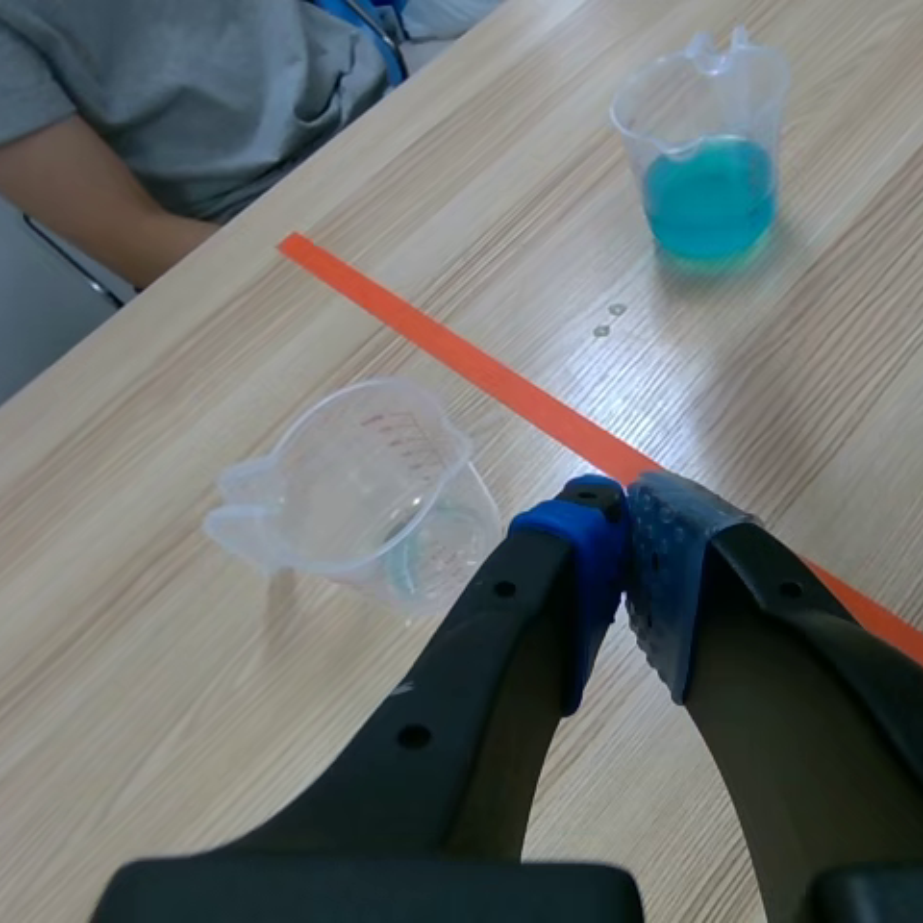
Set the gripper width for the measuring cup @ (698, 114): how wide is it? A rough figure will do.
3 in
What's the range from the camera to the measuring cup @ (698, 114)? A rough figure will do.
18 in
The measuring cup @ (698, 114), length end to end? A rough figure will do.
5 in
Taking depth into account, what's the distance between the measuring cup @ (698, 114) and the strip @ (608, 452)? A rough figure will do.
9 in
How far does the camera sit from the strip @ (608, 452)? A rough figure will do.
16 in
